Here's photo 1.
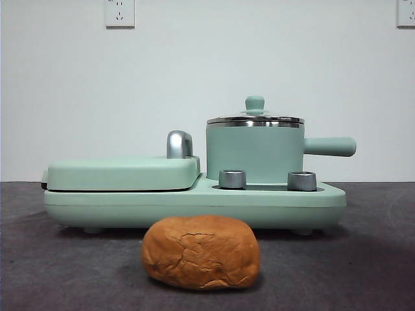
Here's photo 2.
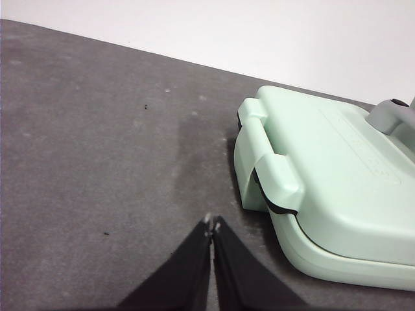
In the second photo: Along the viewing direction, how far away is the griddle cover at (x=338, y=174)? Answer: 9.5 in or so.
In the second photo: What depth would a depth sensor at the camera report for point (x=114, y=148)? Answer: Roughly 13.4 in from the viewpoint.
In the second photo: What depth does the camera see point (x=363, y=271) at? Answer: It's roughly 8.7 in from the lens.
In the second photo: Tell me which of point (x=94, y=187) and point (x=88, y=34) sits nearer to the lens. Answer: Point (x=94, y=187), by the look of it.
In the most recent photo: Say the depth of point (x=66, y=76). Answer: Around 18.0 in.
